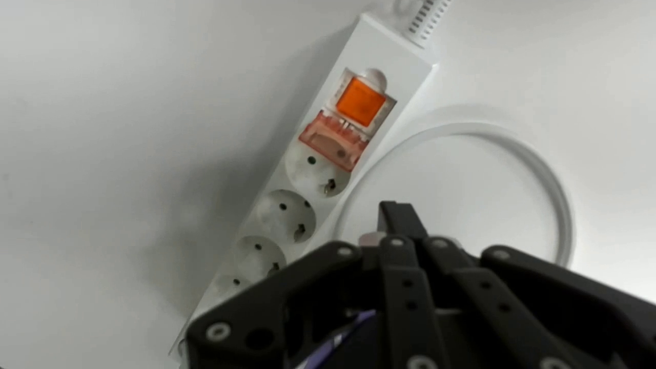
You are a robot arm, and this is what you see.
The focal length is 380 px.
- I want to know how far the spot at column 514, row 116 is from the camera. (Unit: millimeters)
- Depth: 228 millimeters.
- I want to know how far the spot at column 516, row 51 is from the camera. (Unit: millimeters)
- Depth: 214 millimeters.
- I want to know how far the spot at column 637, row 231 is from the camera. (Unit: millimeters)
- Depth: 237 millimeters.
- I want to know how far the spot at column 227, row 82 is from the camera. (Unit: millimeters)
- Depth: 264 millimeters.
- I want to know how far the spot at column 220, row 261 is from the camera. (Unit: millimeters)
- Depth: 334 millimeters.
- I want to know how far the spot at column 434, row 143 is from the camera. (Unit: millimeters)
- Depth: 246 millimeters.
